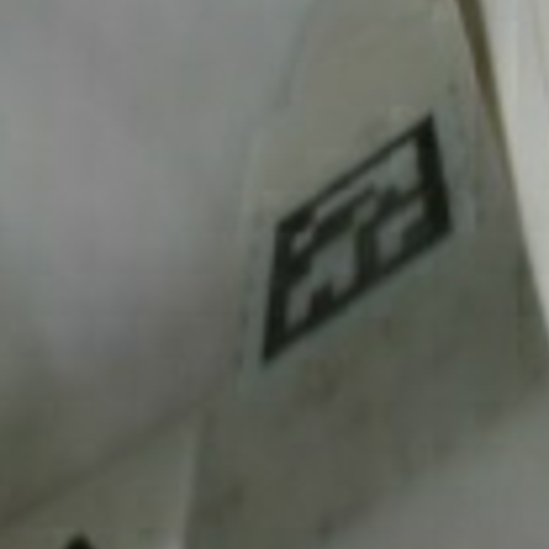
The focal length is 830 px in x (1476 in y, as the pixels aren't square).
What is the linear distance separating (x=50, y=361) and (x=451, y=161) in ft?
0.327

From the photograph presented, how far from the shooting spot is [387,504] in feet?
0.214

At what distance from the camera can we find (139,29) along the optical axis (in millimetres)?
151

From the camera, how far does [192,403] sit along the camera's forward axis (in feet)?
0.550

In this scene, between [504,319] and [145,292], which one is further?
[145,292]

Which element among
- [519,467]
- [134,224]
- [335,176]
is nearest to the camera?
[519,467]

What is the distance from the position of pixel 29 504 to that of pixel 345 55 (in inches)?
3.40

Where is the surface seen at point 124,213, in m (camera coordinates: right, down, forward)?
(-0.027, -0.006, 0.160)

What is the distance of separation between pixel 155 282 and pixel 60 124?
0.023m

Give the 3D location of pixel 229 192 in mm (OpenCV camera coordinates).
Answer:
(-8, -9, 157)

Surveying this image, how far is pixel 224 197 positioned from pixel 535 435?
0.329 feet

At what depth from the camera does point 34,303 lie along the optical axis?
0.165 m

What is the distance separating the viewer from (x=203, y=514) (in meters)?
0.080

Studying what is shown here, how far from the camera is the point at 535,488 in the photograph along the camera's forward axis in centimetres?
6.3

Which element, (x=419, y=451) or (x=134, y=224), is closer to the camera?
(x=419, y=451)

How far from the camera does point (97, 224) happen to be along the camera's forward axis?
161 mm

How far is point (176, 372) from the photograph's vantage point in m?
0.166

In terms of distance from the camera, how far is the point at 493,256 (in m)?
0.076

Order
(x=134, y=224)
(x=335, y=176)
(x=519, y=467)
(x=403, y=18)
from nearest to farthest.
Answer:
1. (x=519, y=467)
2. (x=335, y=176)
3. (x=403, y=18)
4. (x=134, y=224)

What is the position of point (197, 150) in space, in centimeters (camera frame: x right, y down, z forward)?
(-1.4, -1.3, 15.6)

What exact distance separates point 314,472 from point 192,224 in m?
0.089

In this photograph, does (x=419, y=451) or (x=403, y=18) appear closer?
(x=419, y=451)
